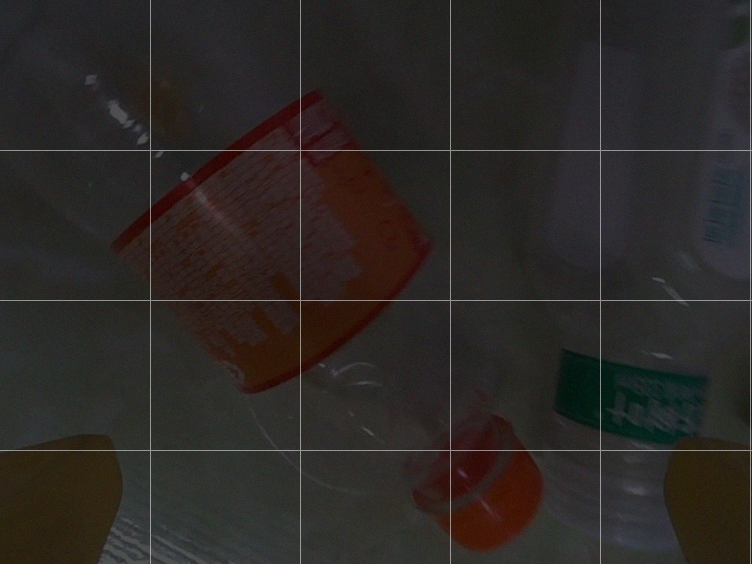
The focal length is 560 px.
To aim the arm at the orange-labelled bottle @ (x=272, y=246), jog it 1 inch to the left and 1 inch up.
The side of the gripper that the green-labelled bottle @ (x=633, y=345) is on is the right.
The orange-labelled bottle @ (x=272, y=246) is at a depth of 4 inches.
